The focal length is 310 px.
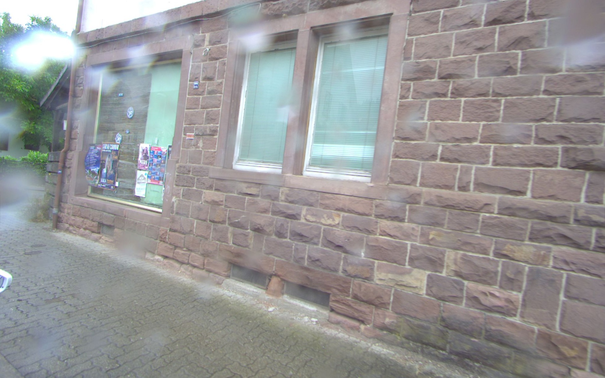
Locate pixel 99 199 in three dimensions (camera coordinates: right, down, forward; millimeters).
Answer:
(-3864, 38, 5868)

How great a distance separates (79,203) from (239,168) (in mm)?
3680

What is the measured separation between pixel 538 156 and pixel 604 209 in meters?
0.53

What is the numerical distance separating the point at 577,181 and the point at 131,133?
6.16 m

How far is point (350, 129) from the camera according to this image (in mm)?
3468

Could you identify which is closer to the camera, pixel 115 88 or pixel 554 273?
pixel 554 273

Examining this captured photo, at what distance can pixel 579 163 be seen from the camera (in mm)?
2291

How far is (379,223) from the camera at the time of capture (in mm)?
2983

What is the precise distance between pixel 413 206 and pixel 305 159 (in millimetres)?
1373

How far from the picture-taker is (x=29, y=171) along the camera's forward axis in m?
18.1

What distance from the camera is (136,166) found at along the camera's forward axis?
17.8ft

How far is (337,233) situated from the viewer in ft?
10.4

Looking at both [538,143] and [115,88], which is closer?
[538,143]

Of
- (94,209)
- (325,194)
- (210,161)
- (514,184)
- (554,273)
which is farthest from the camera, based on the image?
(94,209)

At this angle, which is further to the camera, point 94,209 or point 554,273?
point 94,209

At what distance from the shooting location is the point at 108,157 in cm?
580

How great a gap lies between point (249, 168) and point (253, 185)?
404 mm

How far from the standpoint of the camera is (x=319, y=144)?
3.66 metres

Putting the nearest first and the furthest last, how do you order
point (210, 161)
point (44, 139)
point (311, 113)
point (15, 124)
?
point (311, 113)
point (210, 161)
point (15, 124)
point (44, 139)

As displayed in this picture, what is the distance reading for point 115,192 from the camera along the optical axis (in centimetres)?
578

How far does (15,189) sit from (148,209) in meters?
15.8

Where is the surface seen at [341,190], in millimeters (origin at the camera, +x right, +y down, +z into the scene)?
(387, -73, 3240)

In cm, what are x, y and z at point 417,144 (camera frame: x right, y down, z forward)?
(105, -47, 286)
